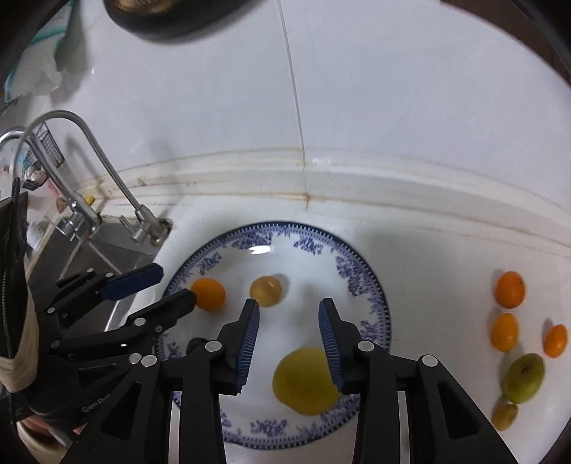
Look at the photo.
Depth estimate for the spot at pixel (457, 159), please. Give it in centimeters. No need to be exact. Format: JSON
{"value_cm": 18}
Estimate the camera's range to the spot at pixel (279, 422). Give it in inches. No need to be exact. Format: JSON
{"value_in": 5}
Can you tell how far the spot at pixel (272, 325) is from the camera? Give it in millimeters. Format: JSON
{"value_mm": 181}
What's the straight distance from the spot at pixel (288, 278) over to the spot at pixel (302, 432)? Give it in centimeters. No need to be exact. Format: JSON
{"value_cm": 14}
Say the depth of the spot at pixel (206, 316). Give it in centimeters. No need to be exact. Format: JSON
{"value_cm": 19}
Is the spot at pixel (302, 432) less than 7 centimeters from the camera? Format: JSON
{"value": false}
